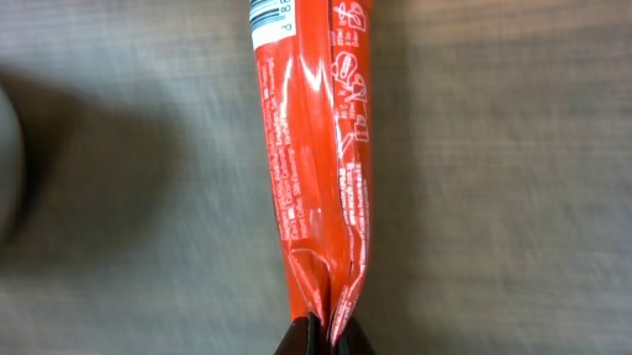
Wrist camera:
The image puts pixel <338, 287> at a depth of 8.4 centimetres.
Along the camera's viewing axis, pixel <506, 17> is 9.3 centimetres out.
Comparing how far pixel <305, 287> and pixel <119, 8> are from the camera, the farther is pixel <119, 8>.
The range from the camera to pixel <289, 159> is 8.7 centimetres.
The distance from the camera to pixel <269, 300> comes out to 10.3 centimetres.
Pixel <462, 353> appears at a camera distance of 9.2 centimetres.
